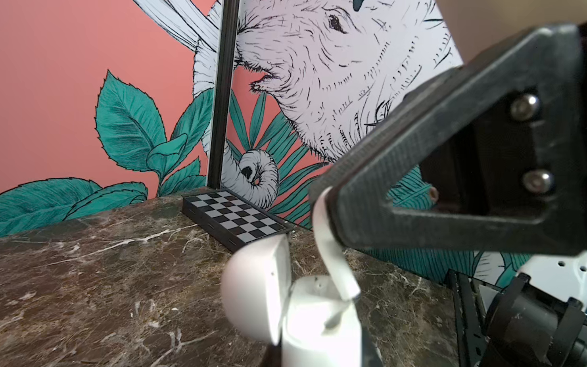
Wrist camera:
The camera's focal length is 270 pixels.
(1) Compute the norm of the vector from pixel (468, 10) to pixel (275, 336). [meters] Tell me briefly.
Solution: About 0.132 m apart.
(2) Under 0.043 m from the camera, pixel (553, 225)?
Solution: no
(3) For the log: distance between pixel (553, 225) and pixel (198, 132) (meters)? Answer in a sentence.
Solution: I'd say 0.841 m.
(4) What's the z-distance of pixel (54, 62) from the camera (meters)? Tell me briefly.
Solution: About 0.515 m.
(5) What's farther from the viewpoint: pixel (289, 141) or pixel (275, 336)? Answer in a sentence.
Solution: Pixel (289, 141) is further.
